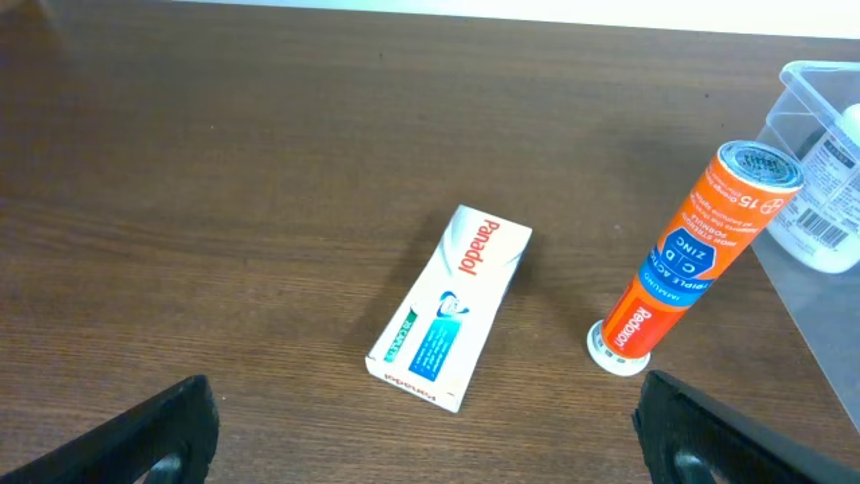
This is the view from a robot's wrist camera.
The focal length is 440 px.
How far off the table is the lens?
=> 227 mm
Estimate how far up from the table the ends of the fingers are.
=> 133 mm
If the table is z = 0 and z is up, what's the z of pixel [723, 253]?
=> 104 mm
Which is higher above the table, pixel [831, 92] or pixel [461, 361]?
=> pixel [831, 92]
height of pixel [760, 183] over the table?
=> 136 mm
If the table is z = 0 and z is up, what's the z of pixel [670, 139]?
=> 0 mm
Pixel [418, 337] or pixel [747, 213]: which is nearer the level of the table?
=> pixel [418, 337]
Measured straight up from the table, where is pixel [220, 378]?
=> 0 mm
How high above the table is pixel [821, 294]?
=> 27 mm
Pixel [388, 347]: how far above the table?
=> 27 mm
